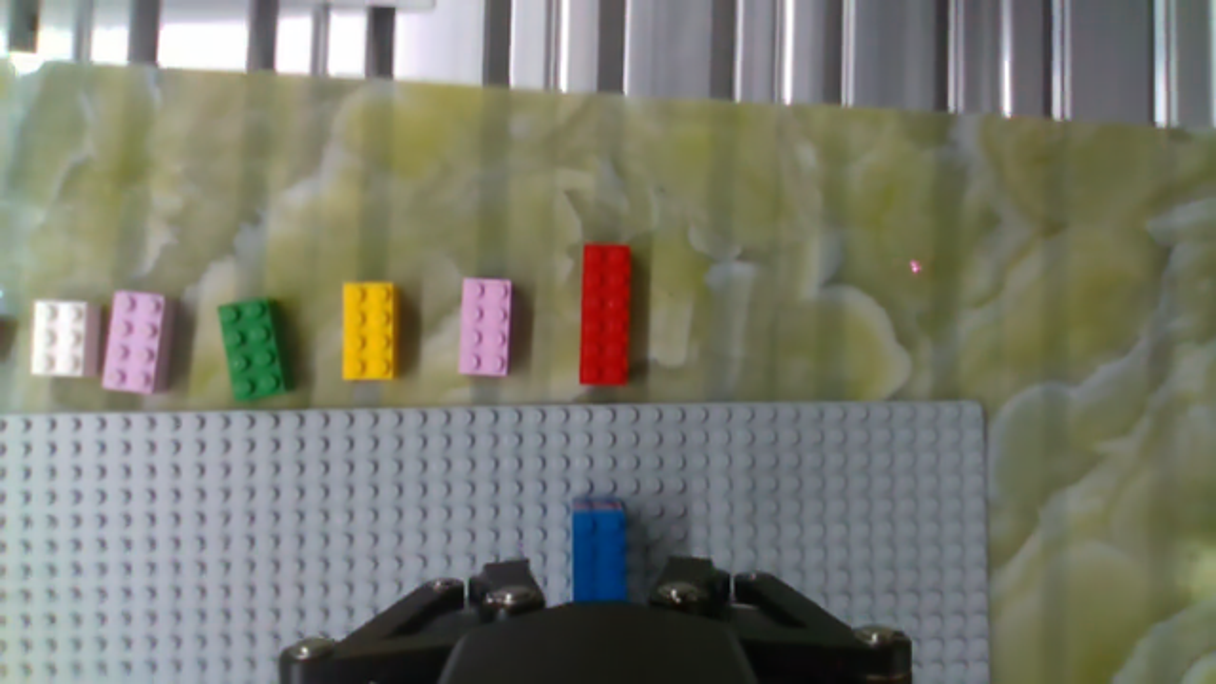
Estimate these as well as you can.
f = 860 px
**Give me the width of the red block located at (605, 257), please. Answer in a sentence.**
Width-wise, the red block located at (605, 257) comes in at 0.6 inches.

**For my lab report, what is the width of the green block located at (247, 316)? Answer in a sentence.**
From the image, the width of the green block located at (247, 316) is estimated at 0.7 inches.

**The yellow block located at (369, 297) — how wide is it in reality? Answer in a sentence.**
Measured across, the yellow block located at (369, 297) comes to 0.7 inches.

